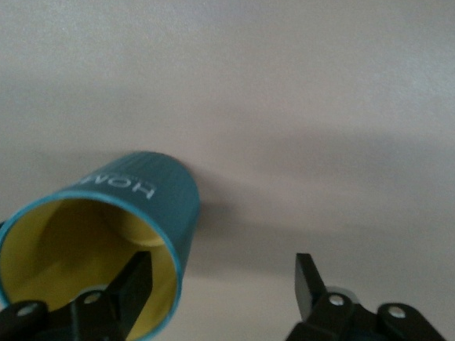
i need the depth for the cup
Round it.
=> Roughly 18 cm.
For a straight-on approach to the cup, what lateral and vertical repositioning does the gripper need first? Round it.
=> 9 cm to the left; 1 cm up.
